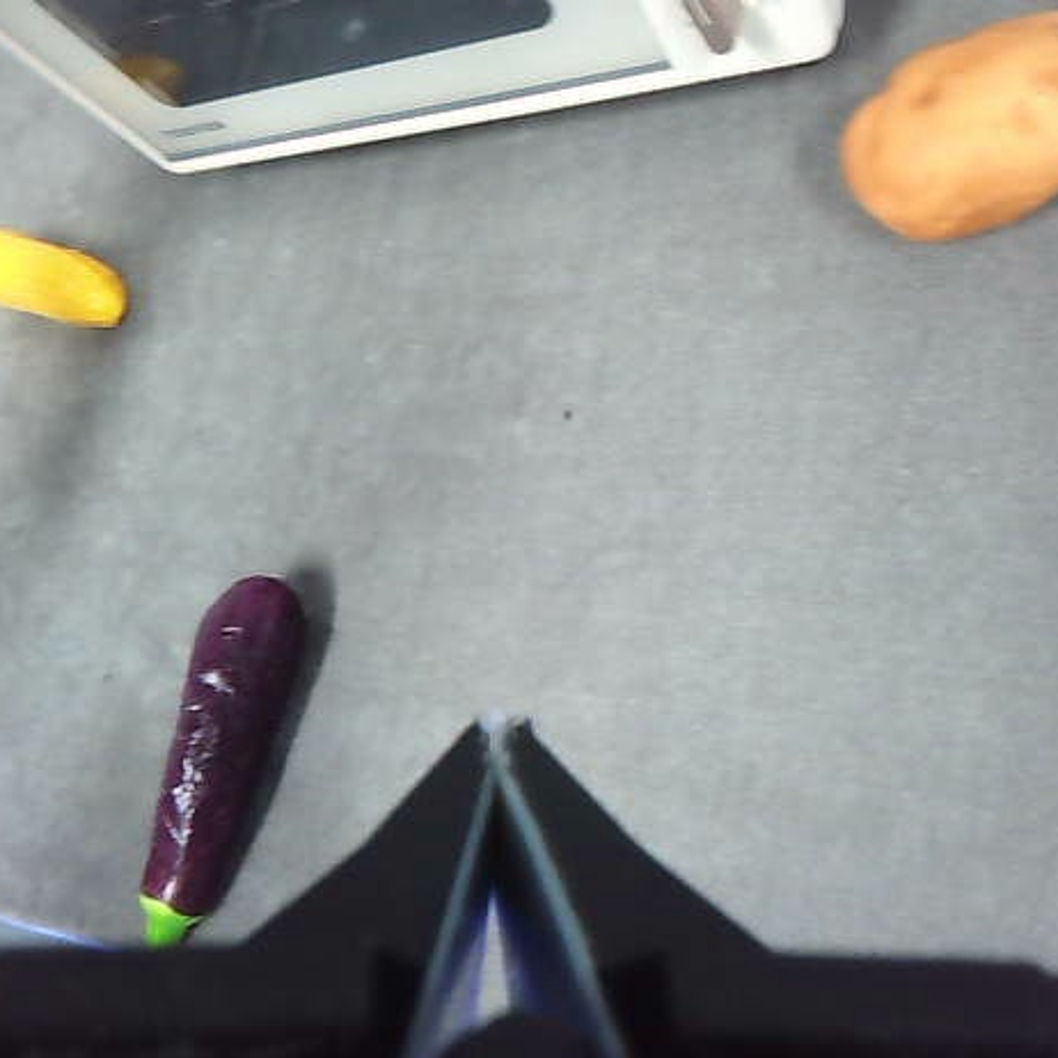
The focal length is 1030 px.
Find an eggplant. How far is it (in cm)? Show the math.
Position in the image: (250, 630)
Edges: (170, 749), (265, 775)
Span in the image = √((265 - 170)² + (775 - 749)²) = 98 px
True span ≈ 4.3 cm
Distance from the camera = focal length · true span / span in the image = 1030 · 4.3 / 98 = 45.2 cm
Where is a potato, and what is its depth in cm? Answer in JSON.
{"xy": [1004, 113], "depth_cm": 33.7}
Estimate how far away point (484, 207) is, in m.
0.494
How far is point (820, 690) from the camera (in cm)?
36.5
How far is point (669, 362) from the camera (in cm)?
42.6
